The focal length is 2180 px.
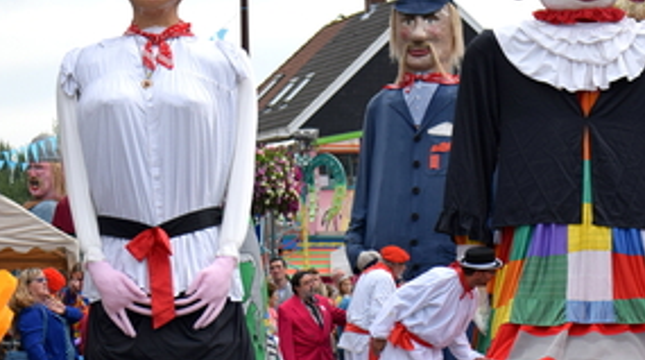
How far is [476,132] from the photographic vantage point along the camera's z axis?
11.9m

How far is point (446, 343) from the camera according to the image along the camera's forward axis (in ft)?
40.0

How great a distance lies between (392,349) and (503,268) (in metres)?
1.04

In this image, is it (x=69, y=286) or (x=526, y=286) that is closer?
(x=526, y=286)

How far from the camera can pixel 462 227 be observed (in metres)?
11.8

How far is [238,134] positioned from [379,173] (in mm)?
4604

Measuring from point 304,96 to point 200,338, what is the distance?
159 ft

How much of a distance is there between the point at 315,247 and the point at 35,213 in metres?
24.5

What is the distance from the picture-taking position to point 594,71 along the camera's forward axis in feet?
38.3

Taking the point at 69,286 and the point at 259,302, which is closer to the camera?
the point at 259,302

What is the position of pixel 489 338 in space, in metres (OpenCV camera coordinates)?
(0.92, 0.87, 12.00)

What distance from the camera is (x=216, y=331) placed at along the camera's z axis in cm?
1087

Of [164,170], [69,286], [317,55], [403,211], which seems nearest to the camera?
[164,170]

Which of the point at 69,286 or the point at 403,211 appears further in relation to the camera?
the point at 69,286

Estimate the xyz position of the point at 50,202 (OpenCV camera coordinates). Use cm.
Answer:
(-334, 28, 2710)

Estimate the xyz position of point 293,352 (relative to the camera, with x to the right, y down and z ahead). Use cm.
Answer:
(-28, 164, 2085)

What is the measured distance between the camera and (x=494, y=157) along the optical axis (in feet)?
39.3

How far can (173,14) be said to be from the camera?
11396mm

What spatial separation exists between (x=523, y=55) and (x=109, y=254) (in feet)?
8.30

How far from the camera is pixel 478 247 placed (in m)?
11.8

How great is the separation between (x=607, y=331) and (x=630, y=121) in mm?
1140

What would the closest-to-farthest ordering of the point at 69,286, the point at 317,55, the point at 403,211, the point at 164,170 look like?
the point at 164,170, the point at 403,211, the point at 69,286, the point at 317,55

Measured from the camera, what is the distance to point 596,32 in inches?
462
